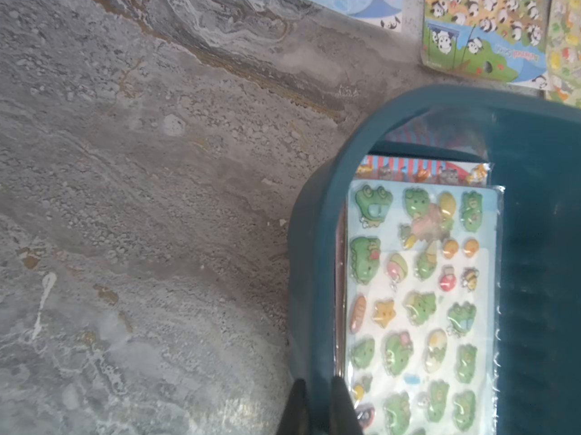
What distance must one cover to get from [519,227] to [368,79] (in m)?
0.114

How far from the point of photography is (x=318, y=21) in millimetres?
170

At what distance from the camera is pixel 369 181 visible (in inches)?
5.12

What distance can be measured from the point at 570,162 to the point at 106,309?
0.723 ft

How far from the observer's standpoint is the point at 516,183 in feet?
0.487

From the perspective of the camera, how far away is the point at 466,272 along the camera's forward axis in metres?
0.145

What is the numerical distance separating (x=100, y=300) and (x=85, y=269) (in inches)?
0.58

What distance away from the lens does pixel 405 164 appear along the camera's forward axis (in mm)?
134

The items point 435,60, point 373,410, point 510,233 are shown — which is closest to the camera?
point 373,410

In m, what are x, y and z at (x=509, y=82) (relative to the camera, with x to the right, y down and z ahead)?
(0.147, -0.085, 0.189)

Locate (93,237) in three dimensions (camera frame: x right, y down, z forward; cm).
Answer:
(-9.0, 0.9, 14.9)

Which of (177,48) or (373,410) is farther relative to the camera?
(177,48)

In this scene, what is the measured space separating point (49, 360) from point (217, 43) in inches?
6.26

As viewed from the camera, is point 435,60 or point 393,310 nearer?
point 393,310

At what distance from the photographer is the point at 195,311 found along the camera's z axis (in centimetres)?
15.6

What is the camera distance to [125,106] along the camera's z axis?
15.2cm

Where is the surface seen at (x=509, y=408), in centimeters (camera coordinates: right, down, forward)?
(11.9, 9.7, 15.2)

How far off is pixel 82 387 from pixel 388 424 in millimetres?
141

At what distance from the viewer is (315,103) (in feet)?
0.552

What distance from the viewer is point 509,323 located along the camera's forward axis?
15.5 centimetres

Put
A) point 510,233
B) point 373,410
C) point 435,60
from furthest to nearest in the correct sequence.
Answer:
1. point 435,60
2. point 510,233
3. point 373,410

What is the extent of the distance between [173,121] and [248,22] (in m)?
0.063

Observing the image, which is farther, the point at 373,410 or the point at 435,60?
the point at 435,60
